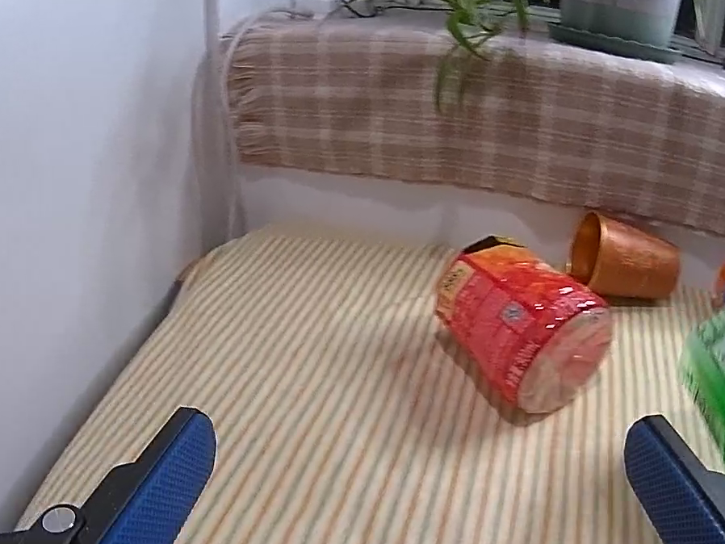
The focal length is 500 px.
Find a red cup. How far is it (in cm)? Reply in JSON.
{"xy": [517, 330], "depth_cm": 27.4}
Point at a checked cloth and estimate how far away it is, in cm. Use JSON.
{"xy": [575, 144], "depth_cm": 39.5}
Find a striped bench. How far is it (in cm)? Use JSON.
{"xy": [332, 531], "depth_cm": 22.8}
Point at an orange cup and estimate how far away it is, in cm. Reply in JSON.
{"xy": [622, 256], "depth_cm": 37.5}
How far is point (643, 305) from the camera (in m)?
0.41
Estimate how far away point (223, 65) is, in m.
0.42
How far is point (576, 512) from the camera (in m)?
0.24
